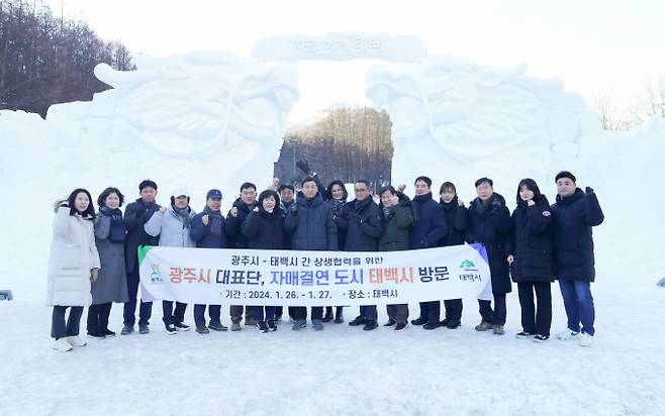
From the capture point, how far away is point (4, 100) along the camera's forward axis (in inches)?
727

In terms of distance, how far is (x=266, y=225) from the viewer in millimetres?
4496

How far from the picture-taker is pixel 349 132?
37.7 metres

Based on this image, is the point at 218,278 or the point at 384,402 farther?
the point at 218,278

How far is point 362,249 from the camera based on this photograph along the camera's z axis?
457cm

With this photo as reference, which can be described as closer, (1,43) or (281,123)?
(281,123)

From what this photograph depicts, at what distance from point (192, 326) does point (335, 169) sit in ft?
106

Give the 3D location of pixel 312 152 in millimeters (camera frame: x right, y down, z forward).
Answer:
(-1736, -4853, 39469)

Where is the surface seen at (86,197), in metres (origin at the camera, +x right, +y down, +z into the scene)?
(-2.19, -0.09, 3.98)

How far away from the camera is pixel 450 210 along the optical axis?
15.1 feet

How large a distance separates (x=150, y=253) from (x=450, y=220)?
118 inches

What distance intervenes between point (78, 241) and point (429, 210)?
326 centimetres

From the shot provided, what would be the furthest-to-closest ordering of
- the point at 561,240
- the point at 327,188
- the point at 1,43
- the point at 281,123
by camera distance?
the point at 1,43
the point at 281,123
the point at 327,188
the point at 561,240

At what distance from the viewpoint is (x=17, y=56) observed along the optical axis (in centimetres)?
2070

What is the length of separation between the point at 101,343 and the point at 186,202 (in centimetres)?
152

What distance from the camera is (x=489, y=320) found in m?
4.46

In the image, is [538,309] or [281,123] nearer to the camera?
[538,309]

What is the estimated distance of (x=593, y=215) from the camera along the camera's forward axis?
12.4 feet

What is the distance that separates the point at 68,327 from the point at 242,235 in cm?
172

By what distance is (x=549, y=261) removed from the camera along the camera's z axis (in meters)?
4.02

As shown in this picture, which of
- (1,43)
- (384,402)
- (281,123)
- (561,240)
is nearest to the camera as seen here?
(384,402)

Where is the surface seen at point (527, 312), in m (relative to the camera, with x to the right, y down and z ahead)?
(1.81, 0.97, 4.16)

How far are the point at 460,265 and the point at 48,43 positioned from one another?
2577 centimetres
